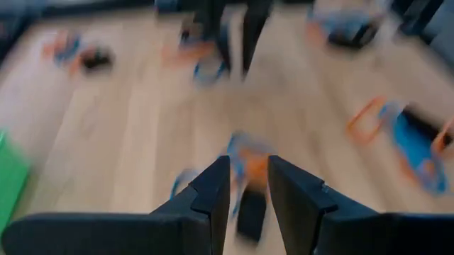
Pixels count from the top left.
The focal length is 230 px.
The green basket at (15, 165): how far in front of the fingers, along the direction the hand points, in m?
Roughly 0.131 m.
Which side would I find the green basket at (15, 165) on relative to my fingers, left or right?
Left, I think.
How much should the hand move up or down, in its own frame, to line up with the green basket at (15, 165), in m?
It's 0.071 m down in the gripper's frame.
